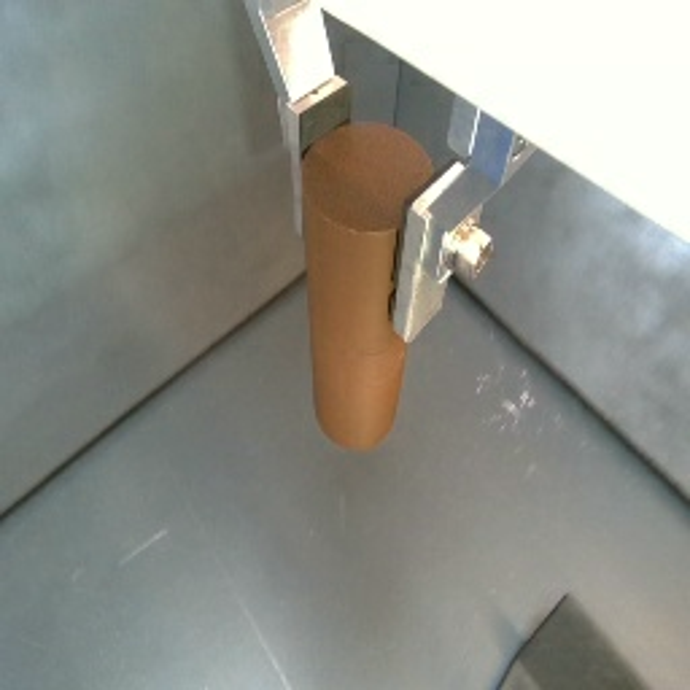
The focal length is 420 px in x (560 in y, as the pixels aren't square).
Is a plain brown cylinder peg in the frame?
yes

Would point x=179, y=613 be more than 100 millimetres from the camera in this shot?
yes

